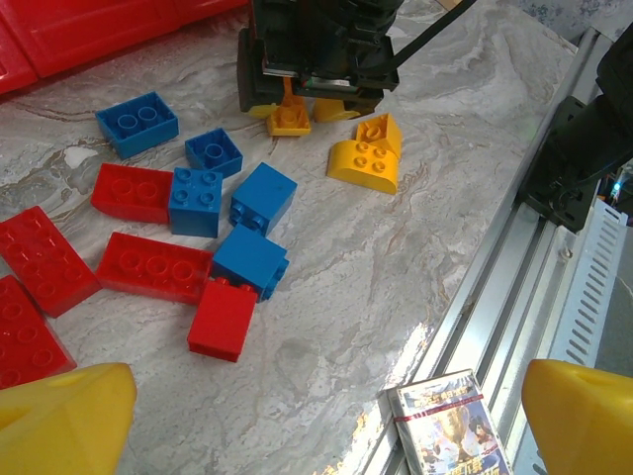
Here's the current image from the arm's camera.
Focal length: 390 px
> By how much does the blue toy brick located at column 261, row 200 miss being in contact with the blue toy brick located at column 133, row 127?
0.074 m
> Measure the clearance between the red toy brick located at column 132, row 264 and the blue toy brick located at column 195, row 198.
0.015 m
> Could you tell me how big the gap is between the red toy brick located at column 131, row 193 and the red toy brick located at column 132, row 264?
0.019 m
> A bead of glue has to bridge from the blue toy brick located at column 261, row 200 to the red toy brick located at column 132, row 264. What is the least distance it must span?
0.033 m
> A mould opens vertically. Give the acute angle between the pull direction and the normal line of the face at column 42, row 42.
47°
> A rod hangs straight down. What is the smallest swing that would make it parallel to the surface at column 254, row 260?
89°
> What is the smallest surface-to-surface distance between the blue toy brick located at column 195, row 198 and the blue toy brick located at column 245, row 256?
0.012 m
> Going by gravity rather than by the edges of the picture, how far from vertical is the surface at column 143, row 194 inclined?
83°
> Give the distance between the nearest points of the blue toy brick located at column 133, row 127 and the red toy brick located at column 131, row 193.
0.018 m
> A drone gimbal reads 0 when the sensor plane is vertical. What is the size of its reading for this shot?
60°
